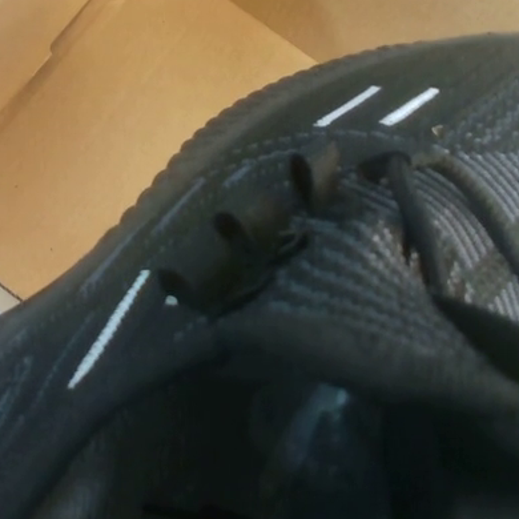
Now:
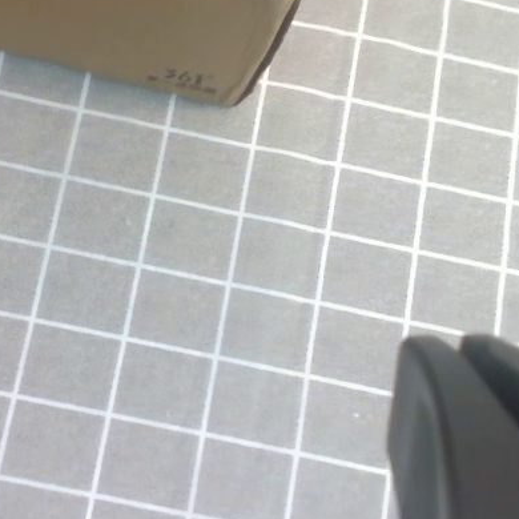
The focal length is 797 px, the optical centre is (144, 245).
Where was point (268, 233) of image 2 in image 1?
out of view
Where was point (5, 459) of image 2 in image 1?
out of view
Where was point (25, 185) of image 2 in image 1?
out of view
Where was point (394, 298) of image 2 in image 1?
out of view
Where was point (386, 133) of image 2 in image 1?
out of view
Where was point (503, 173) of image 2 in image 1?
out of view
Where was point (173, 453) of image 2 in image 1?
out of view
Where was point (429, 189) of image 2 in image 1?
out of view
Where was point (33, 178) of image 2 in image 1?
out of view
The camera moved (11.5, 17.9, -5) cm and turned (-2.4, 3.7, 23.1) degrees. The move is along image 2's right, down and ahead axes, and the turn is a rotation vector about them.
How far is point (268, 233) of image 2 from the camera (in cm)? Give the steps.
In image 1: out of view, so can't triangulate
Depth by eye ~ 43.5 cm
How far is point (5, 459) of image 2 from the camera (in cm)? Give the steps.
In image 1: out of view, so can't triangulate
Depth by eye ~ 39.7 cm
